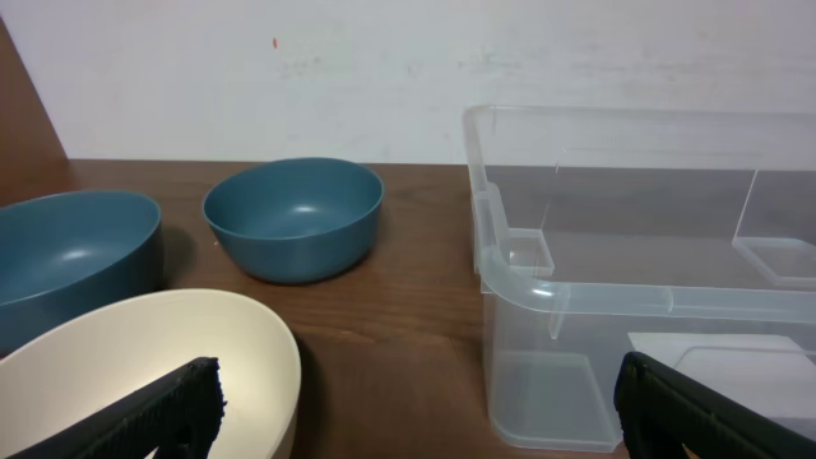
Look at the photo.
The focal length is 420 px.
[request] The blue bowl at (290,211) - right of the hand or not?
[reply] No.
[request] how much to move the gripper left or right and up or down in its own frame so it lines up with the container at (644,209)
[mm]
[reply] 239 millimetres right, 94 millimetres down.
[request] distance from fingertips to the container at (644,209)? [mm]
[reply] 408 millimetres.
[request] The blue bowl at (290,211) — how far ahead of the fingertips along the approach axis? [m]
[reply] 0.359 metres.
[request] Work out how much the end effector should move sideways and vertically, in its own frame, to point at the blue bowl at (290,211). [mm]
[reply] 137 millimetres left, 114 millimetres down.
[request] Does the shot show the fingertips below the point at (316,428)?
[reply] No.
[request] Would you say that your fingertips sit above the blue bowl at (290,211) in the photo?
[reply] No.
